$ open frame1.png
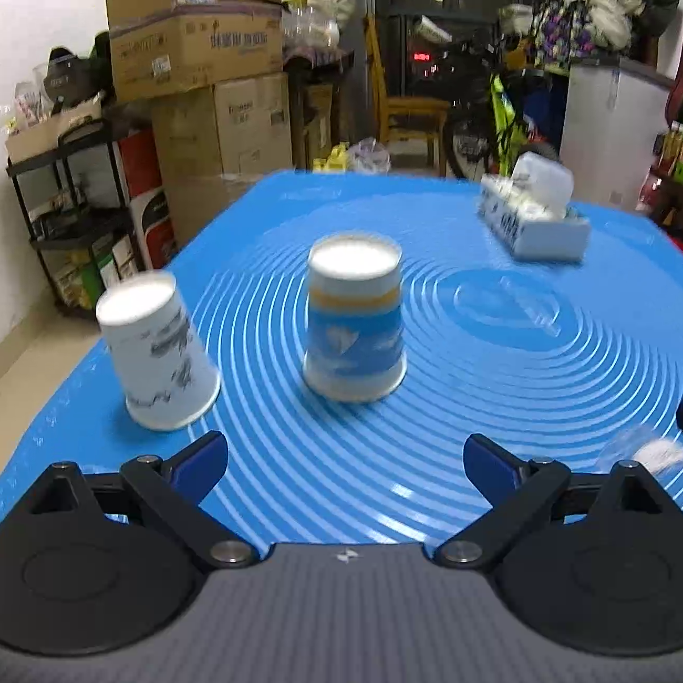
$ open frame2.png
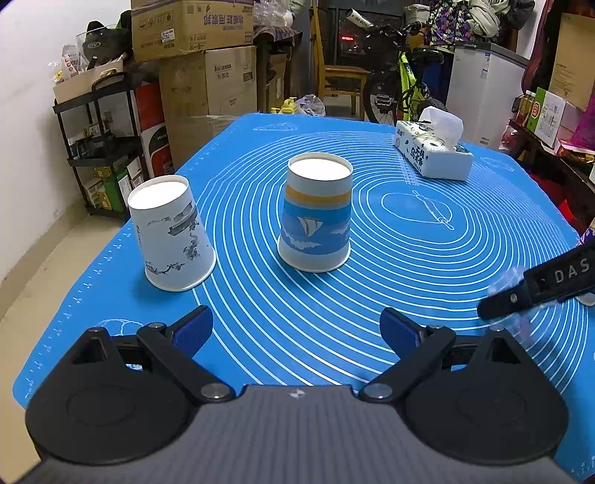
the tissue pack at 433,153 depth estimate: 34.3 cm
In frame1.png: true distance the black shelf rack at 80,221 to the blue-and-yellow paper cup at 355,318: 93.5 cm
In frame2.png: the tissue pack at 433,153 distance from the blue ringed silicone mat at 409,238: 16.3 cm
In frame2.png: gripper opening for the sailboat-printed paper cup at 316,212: 5.3 cm
